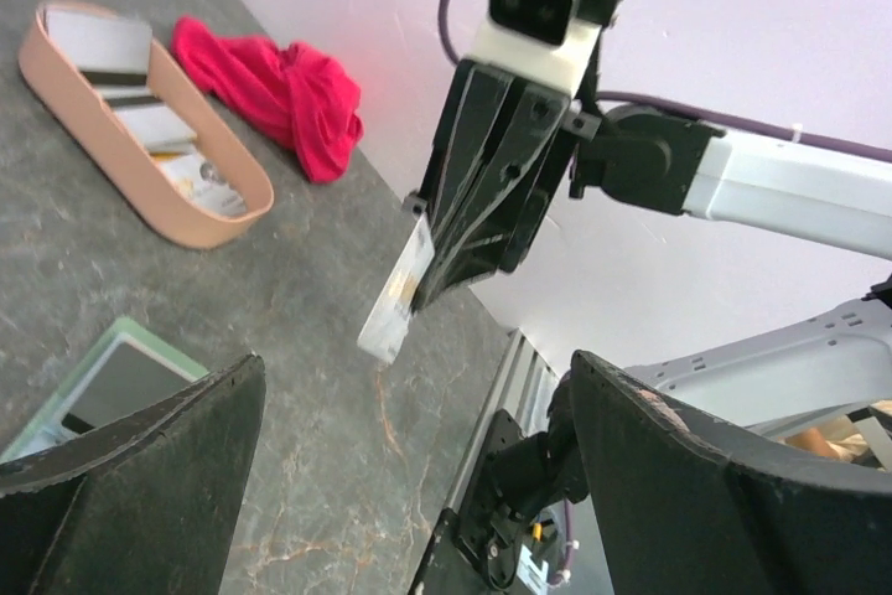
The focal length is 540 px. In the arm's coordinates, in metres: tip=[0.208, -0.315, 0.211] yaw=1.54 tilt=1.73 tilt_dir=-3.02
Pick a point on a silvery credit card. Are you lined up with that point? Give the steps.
Silvery credit card: pixel (385, 325)
Spot straight below the gripper: below the image
Error right in the image ~ 0.022 m
Error up in the image ~ 0.069 m
Image right, in the arm's axes = (cos(yaw), sin(yaw)) = (cos(1.54), sin(1.54)) = (0.031, 1.000)
Image up, in the arm's axes = (-sin(yaw), cos(yaw)) = (-1.000, 0.031)
Move = error right * image right + error up * image up = 0.022 * (0.031, 1.000) + 0.069 * (-1.000, 0.031) = (-0.068, 0.024) m
New position = tip + move = (0.208, -0.315) + (-0.068, 0.024) = (0.140, -0.291) m
Length of the move = sqrt((-0.068)**2 + 0.024**2) = 0.072 m
Lined up (within 0.02 m)? 0.072 >= 0.02, so no
